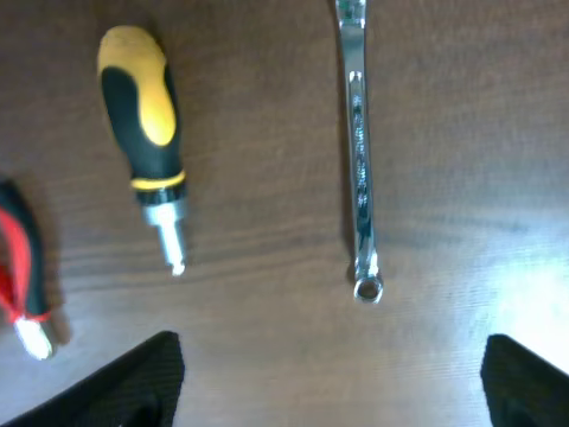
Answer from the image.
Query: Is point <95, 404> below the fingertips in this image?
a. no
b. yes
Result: b
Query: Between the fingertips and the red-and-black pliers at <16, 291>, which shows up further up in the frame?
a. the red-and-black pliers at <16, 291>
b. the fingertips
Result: a
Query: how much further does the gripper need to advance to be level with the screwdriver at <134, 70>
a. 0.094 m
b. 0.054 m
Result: a
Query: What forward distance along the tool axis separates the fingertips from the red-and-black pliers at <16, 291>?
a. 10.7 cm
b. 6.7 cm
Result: a
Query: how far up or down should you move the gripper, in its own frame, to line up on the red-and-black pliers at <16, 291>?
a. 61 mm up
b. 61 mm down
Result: b
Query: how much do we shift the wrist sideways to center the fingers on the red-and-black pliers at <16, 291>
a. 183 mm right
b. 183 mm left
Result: b
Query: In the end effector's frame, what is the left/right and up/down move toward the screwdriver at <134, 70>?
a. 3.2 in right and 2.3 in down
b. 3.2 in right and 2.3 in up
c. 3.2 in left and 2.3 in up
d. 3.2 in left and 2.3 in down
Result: c
